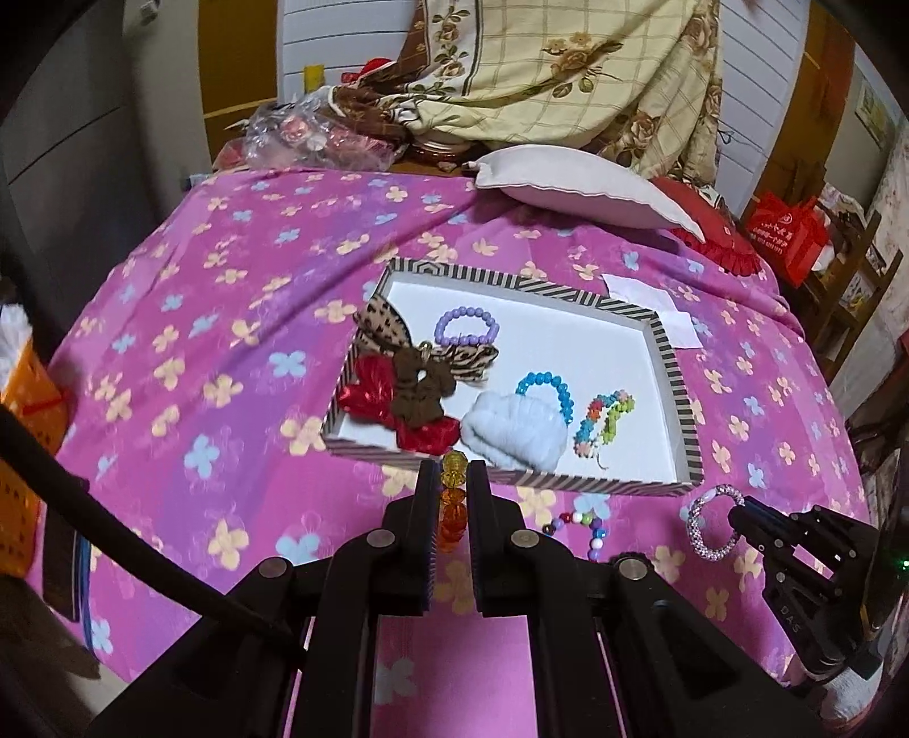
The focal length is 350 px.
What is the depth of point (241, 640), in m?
0.040
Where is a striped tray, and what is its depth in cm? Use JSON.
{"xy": [675, 377], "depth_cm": 32.8}
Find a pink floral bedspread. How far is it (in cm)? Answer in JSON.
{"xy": [228, 318], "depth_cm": 32.2}
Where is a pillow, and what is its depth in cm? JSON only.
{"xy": [580, 185], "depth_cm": 45.1}
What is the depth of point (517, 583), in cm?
6.7
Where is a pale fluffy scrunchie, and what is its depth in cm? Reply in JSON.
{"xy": [515, 435], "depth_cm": 25.9}
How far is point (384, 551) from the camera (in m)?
0.069
